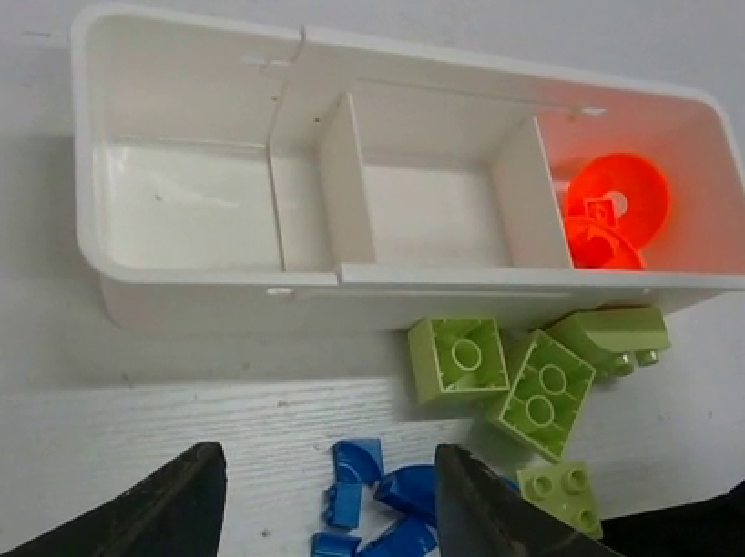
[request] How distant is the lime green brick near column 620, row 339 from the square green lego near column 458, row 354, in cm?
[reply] 7.1 cm
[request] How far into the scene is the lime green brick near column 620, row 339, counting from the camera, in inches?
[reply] 11.8 in
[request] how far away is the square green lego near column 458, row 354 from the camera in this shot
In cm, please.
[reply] 28.8 cm
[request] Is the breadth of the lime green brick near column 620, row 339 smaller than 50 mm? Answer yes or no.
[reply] yes
